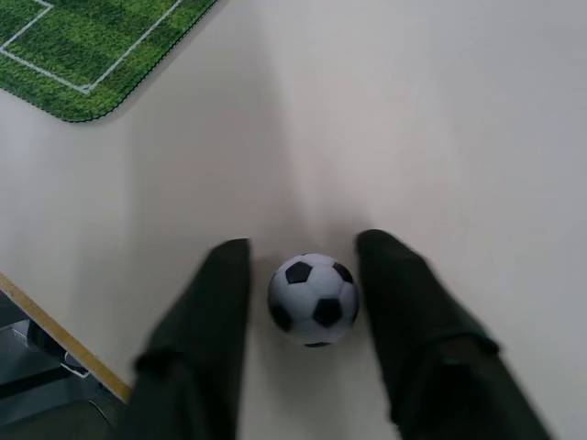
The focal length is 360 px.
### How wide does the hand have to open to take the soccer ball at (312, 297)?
22 mm.

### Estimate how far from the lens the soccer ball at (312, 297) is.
81 mm.

